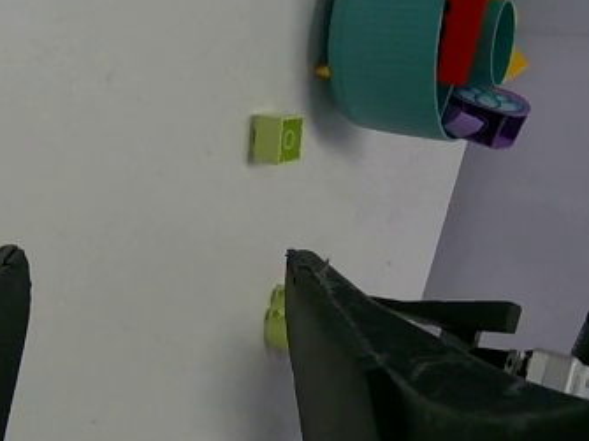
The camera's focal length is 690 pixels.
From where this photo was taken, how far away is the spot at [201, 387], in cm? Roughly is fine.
48 cm
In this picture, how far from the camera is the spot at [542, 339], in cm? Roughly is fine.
90 cm
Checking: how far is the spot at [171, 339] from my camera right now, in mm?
430 mm
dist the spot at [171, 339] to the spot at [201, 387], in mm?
62 mm
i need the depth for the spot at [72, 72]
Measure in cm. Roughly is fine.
31 cm
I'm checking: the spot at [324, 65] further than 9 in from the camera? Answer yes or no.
yes
